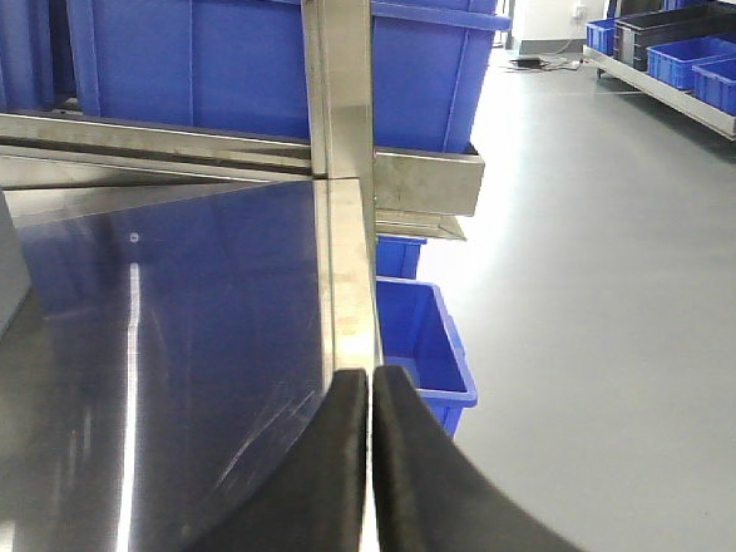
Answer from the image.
Is the spot at (x=136, y=384) less than 50 cm from the camera? (Y/N)
Answer: Y.
Give the 3D distance separating the spot at (x=573, y=375) and the spot at (x=340, y=398). (in centimetres)
Answer: 159.4 cm.
So how far away from us is the spot at (x=278, y=364) in this picture? (in centimetres)
Answer: 37.6 cm.
Is it the case that the spot at (x=573, y=375) is closer to the camera than the spot at (x=533, y=240)? (Y/N)
Answer: Y.
Looking at this photo, would you say the spot at (x=26, y=477) is nearer to the camera than the spot at (x=340, y=398)? (Y/N)
Answer: N.
